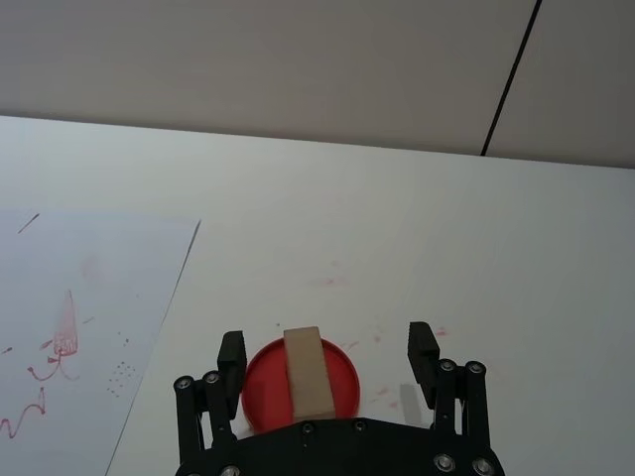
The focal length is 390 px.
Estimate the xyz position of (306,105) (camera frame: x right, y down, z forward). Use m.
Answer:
(-0.014, -0.136, 0.400)

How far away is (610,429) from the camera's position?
0.225m

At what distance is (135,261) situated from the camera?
0.932 feet

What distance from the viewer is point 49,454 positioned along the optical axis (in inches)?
7.67

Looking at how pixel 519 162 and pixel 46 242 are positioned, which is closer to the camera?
pixel 46 242

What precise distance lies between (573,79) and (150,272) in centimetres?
40.9

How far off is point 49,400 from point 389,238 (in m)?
0.245

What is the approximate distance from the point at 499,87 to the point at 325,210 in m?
0.216

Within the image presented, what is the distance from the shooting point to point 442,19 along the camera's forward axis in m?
0.340

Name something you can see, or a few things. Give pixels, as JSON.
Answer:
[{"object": "stamp", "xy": [306, 372]}]

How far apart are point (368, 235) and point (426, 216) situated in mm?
57

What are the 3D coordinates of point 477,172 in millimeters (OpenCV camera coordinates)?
(154, -64, 378)

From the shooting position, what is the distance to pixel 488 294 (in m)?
0.284

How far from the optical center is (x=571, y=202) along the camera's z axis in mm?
351

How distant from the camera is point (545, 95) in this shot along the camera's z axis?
0.377m

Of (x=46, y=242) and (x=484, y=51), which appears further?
(x=484, y=51)

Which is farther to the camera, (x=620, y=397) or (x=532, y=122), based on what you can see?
(x=532, y=122)

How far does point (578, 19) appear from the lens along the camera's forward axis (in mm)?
330
